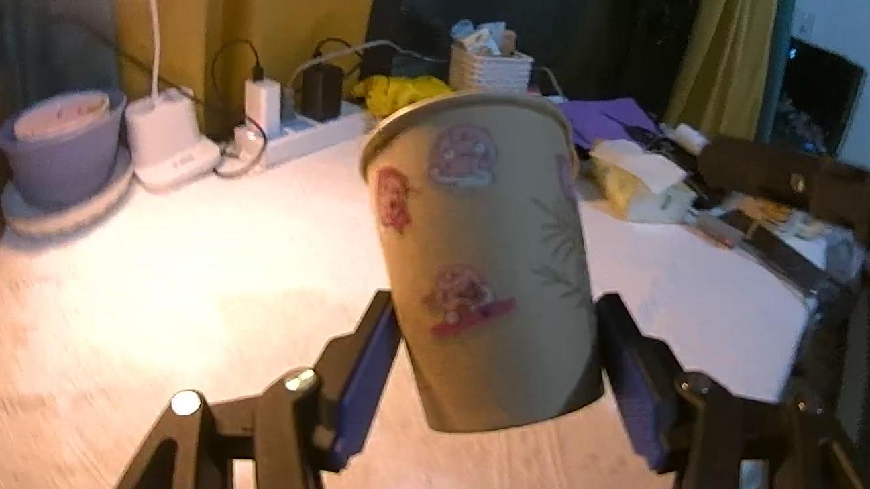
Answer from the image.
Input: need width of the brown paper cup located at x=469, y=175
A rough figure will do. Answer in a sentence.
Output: The brown paper cup located at x=469, y=175 measures 5 centimeters across.
